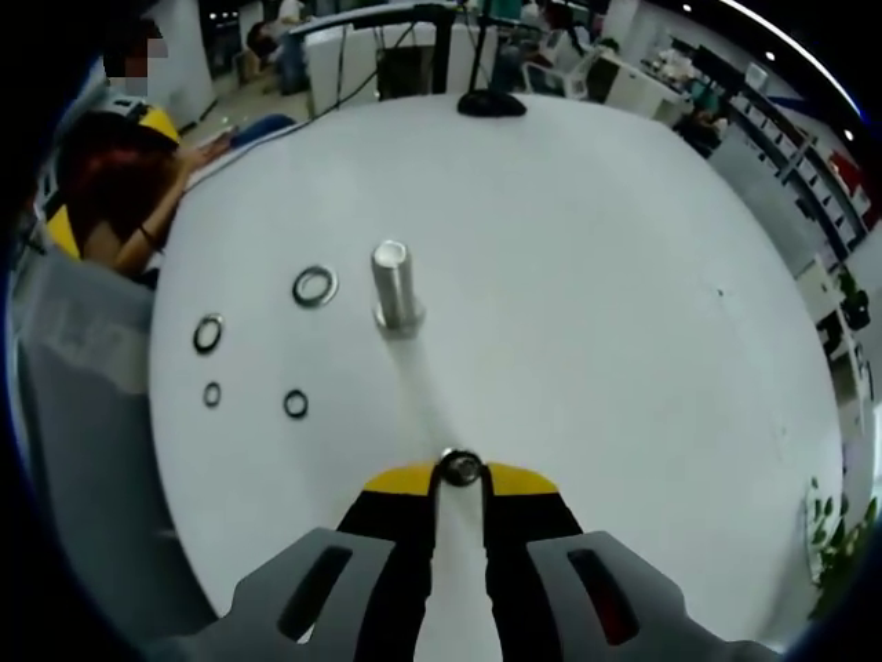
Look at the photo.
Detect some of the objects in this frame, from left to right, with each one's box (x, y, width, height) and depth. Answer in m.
1. metal ring: [193, 313, 30, 41]; 0.179 m
2. metal ring: [203, 382, 19, 26]; 0.155 m
3. metal ring: [283, 389, 26, 30]; 0.162 m
4. metal ring: [292, 265, 47, 44]; 0.202 m
5. silver metal bolt: [372, 240, 52, 98]; 0.166 m
6. black stand base: [458, 90, 68, 27]; 0.316 m

